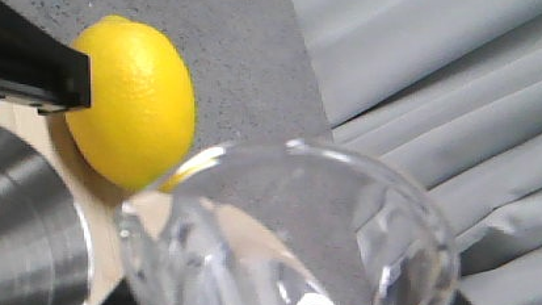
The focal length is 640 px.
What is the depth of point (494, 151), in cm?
62.0
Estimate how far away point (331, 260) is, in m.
0.120
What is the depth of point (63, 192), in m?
0.134
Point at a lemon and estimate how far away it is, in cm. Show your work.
Location: (135, 128)
Endpoints: (123, 187), (139, 22)
Apparent size = sqrt((139 - 123)**2 + (187 - 22)**2) = 166 px
Physical size ~ 8.1 cm
Distance = focal length * physical size / apparent size = 640 * 8.1 / 166 = 31.2 cm
